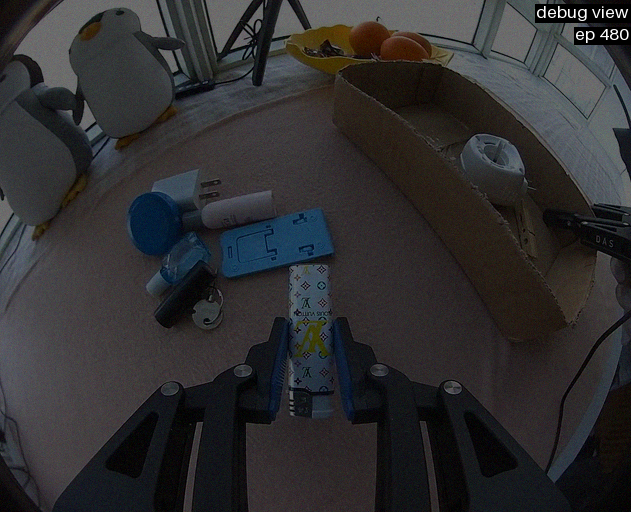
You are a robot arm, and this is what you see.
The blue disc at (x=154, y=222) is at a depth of 15.0 cm.
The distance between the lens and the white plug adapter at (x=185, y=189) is 16.3 cm.
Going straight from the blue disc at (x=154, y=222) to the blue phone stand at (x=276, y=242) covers 9.3 cm.
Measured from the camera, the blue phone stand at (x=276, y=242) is 16.2 cm away.
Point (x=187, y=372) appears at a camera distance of 13.4 cm.
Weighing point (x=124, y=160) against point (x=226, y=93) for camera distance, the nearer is point (x=124, y=160).
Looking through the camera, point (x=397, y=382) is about 7.1 cm away.
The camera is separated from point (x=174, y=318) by 13.9 cm.
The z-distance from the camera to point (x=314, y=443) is 11.7 cm.
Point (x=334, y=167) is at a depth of 19.5 cm.
